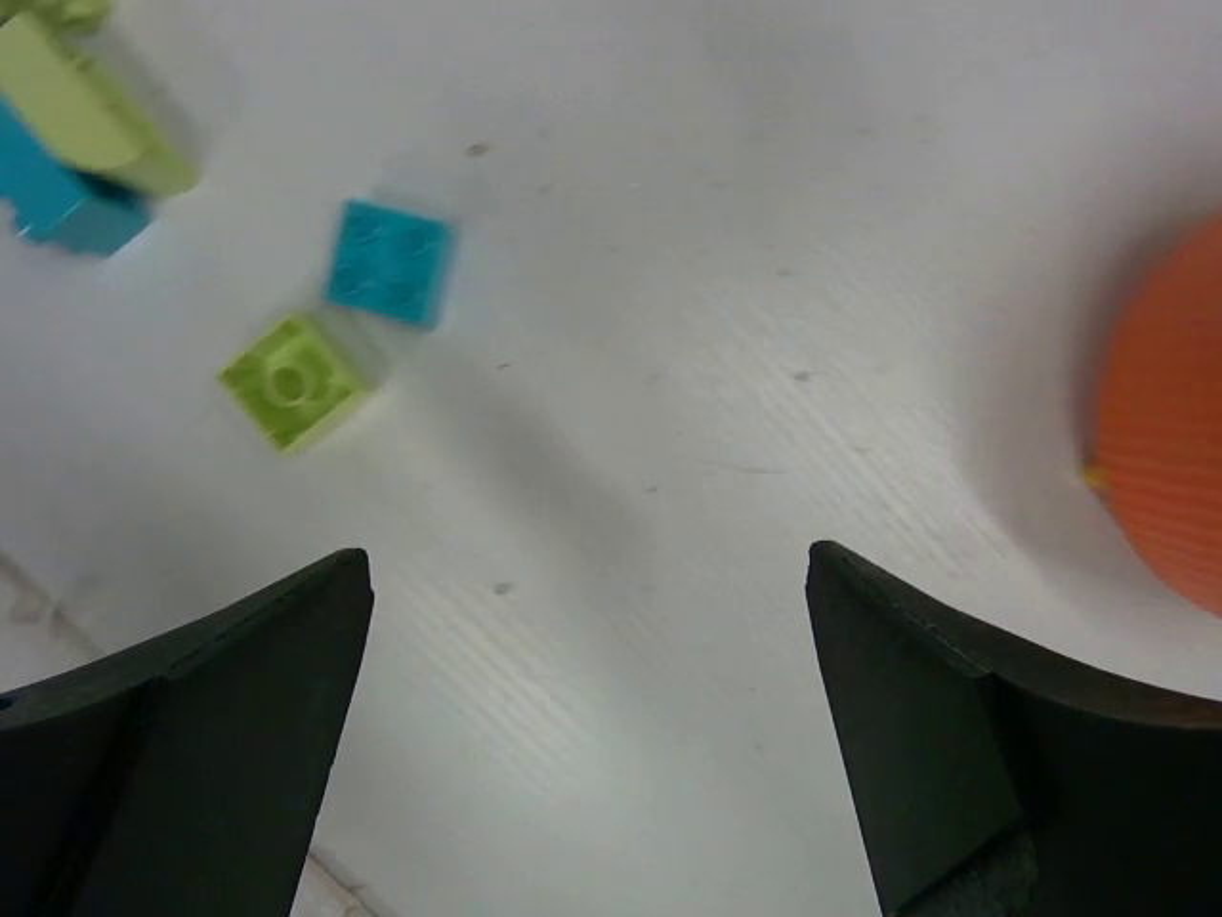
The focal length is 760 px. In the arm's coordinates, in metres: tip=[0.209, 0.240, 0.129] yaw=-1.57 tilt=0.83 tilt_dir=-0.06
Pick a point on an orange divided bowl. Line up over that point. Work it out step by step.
Orange divided bowl: pixel (1159, 383)
Spot straight below the gripper: (582, 506)
Error right in the picture ~ 0.163 m
Error up in the picture ~ 0.037 m
Picture right, in the arm's axes = (cos(yaw), sin(yaw)) = (cos(-1.57), sin(-1.57)) = (0.001, -1.000)
Picture up, in the arm's axes = (-sin(yaw), cos(yaw)) = (1.000, 0.001)
Move = error right * picture right + error up * picture up = 0.163 * (0.001, -1.000) + 0.037 * (1.000, 0.001) = (0.037, -0.163) m
Goal = tip + move = (0.209, 0.240) + (0.037, -0.163) = (0.246, 0.077) m
Distance to move = sqrt(0.037**2 + (-0.163)**2) = 0.167 m
Lined up to begin with (within 0.02 m)? 0.167 >= 0.02, so no
